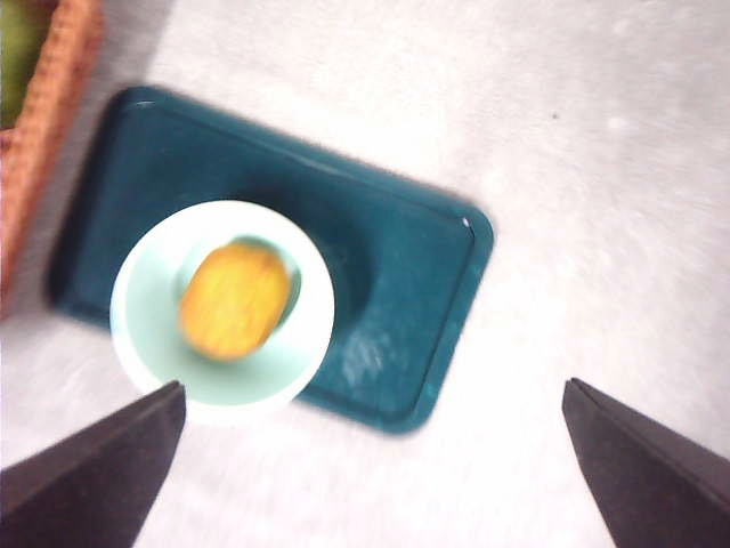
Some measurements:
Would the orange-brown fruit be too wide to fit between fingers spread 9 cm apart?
nope
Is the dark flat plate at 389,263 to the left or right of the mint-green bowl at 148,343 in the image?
right
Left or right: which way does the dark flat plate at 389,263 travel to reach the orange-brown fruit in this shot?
left
